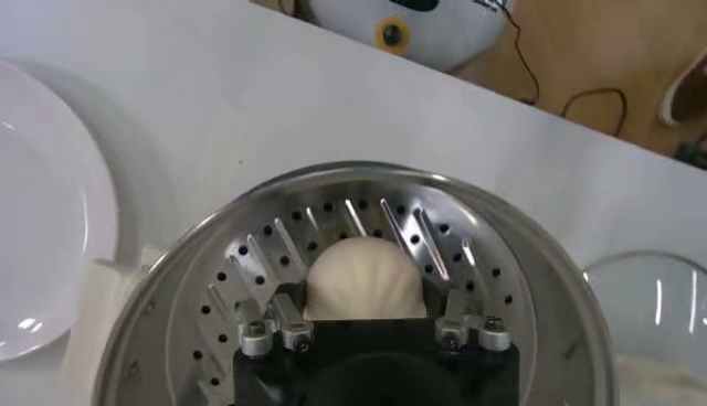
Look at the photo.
(1) distance from camera to pixel [456, 41]? In centimetres, please. Number only.
Solution: 88.6
(2) closer to camera: the steamed baozi at pixel [362, 279] or pixel [582, 44]?
Solution: steamed baozi at pixel [362, 279]
(3) Checking: how far is pixel [139, 206] from my camera right now? In centimetres, please. Number only.
Solution: 39.4
(4) Which is more close to camera, pixel [598, 98] or pixel [384, 134]?
Solution: pixel [384, 134]
